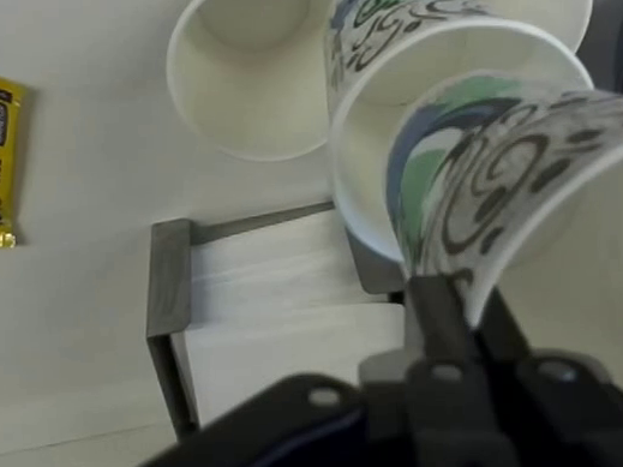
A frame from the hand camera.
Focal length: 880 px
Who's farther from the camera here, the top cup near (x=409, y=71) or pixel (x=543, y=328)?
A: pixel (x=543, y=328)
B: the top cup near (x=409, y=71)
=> B
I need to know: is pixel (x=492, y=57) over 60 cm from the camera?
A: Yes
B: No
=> B
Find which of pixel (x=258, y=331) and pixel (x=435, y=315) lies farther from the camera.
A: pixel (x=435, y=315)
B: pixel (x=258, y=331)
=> B
